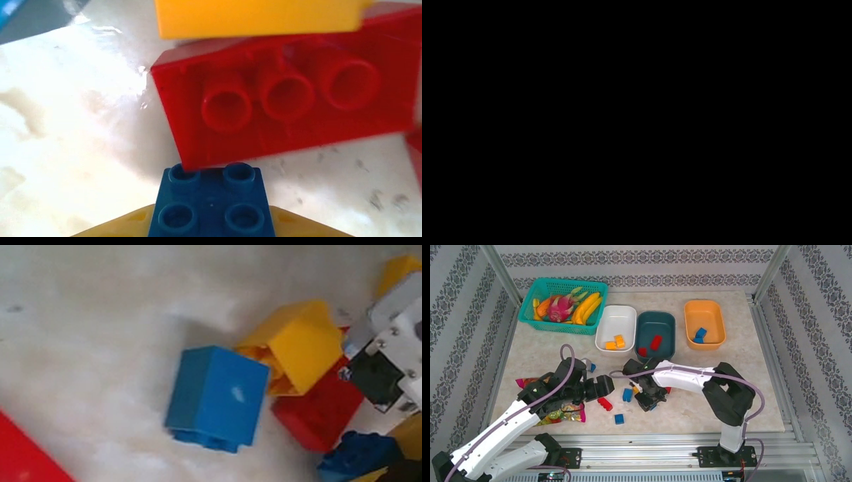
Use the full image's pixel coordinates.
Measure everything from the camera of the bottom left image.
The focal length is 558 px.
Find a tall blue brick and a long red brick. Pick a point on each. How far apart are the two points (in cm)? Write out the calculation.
Tall blue brick: at (218, 396), depth: about 24.3 cm
Long red brick: at (16, 468), depth: about 19.9 cm
Difference in the image plane: about 7.5 cm
Depth difference = 24.3 - 19.9 = 4.4 cm
Distance = sqrt(difference in the image plane^2 + depth difference^2) = sqrt(7.5^2 + 4.4^2) = 8.7 cm
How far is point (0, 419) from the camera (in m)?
0.195
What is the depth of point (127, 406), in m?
0.253
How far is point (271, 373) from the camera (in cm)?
27.2
